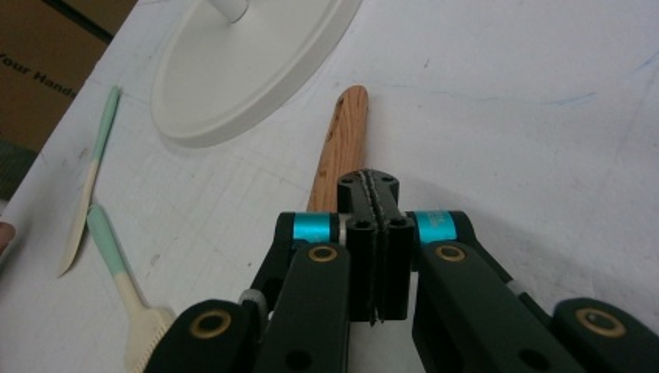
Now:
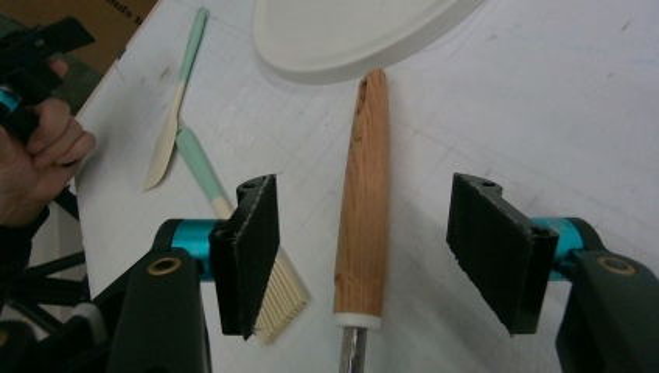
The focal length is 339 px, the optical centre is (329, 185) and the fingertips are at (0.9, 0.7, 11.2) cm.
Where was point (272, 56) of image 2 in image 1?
[167, 126]
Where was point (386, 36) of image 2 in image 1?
[251, 95]
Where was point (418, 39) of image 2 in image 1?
[279, 94]
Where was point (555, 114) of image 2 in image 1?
[384, 147]
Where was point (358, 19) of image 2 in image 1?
[232, 82]
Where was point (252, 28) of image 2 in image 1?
[151, 101]
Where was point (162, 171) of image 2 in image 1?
[73, 253]
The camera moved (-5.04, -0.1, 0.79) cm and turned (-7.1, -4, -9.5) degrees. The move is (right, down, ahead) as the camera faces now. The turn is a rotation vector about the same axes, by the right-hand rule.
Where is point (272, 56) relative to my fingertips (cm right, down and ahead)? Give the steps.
In image 1: (167, 126)
Lens distortion: small
Without the rotation = (167, 126) rotated by (7.1, 4, 9.5) degrees = (205, 60)
Parallax in x = 205 - 272 = -67 px
Pixels from centre = 205 - 329 = -124 px
Depth = (focal length · move right - pixels from centre · move ahead) / parallax = (339 · (-5.04) - (-124) · 0.79) / (-67) = (-1708.56 - (-97.96)) / (-67) = -1610.6 / (-67) = 24.0 cm
Right of the camera = (x - centre x) · depth / focal length = (272 - 329) · 24.0 / 339 = -4.0 cm
Down from the camera = (y - centre y) · depth / focal length = (56 - 185) · 24.0 / 339 = -9.1 cm
From the fingertips = (right, down, depth) - fingertips = (-4.0, -9.1, 24.0) - (0.9, 0.7, 11.2) = (-4.9, -9.8, 12.8) cm
Between the fingers? no
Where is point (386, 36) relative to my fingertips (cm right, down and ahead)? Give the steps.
In image 1: (251, 95)
Lens distortion: small
Without the rotation = (251, 95) rotated by (7.1, 4, 9.5) degrees = (293, 40)
Parallax in x = 293 - 386 = -93 px
Pixels from centre = 293 - 329 = -36 px
Depth = (focal length · move right - pixels from centre · move ahead) / parallax = (339 · (-5.04) - (-36) · 0.79) / (-93) = (-1708.56 - (-28.44)) / (-93) = -1680.12 / (-93) = 18.1 cm
Right of the camera = (x - centre x) · depth / focal length = (386 - 329) · 18.1 / 339 = 3.0 cm
Down from the camera = (y - centre y) · depth / focal length = (36 - 185) · 18.1 / 339 = -8.0 cm
From the fingertips = (right, down, depth) - fingertips = (3.0, -8.0, 18.1) - (0.9, 0.7, 11.2) = (2.1, -8.7, 6.9) cm
Between the fingers? no
